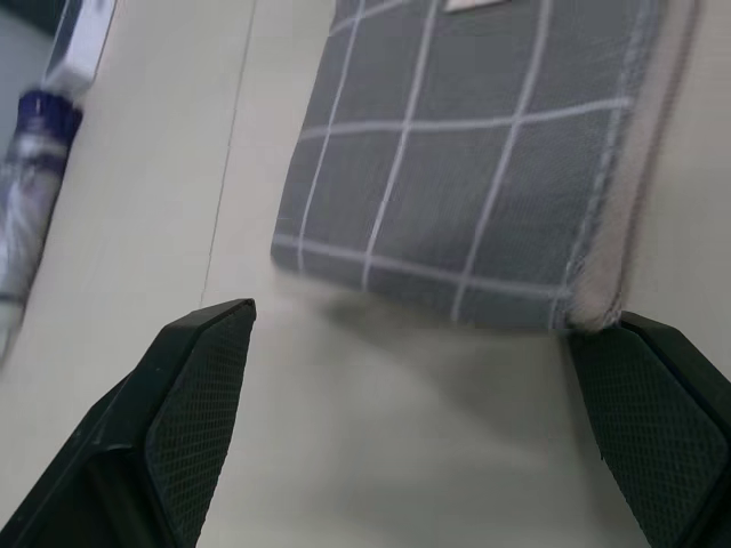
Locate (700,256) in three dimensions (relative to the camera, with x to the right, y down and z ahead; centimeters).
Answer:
(6.1, -0.3, 8.0)

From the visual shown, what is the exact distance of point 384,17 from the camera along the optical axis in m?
0.132

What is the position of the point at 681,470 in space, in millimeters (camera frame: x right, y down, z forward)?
(46, 29, 64)

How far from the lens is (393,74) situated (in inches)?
4.89

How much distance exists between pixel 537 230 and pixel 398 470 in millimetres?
69

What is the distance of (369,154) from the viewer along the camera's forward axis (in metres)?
0.125

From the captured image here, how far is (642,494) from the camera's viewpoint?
0.071 metres

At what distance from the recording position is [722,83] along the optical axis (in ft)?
0.263

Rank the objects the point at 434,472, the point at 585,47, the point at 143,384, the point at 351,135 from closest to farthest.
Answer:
1. the point at 143,384
2. the point at 585,47
3. the point at 434,472
4. the point at 351,135

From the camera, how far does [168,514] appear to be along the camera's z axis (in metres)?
0.062

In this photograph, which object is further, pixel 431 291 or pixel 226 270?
pixel 226 270

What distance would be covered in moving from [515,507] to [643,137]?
0.075 m

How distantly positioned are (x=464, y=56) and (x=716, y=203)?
0.204ft

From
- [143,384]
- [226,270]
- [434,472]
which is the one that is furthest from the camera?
[226,270]

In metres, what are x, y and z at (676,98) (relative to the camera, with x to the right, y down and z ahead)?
(0.060, -0.034, 0.086)

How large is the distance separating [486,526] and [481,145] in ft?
0.268

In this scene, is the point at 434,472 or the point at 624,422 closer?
the point at 624,422

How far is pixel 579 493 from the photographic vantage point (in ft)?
0.280

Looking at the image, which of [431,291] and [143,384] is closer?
[143,384]

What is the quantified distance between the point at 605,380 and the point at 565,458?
0.82 inches

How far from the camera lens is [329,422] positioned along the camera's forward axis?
0.418 ft

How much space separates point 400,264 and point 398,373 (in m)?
0.030

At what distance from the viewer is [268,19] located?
0.217m
